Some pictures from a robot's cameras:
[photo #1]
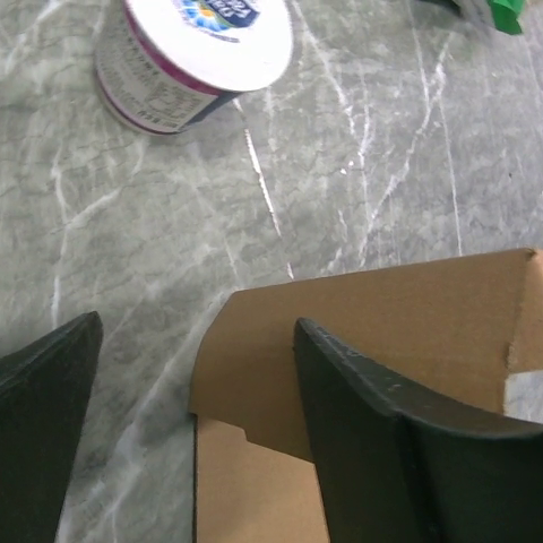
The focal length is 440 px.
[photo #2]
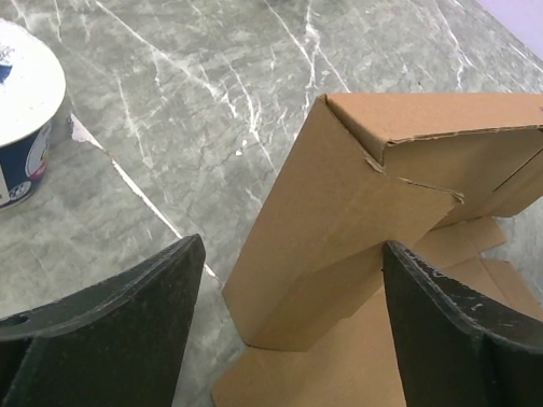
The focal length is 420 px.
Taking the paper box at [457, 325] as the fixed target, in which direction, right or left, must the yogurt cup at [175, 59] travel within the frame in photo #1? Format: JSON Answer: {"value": "right"}
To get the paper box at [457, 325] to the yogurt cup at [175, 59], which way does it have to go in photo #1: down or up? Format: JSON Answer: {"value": "up"}
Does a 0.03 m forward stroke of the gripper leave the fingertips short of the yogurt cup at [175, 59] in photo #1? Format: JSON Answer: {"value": true}
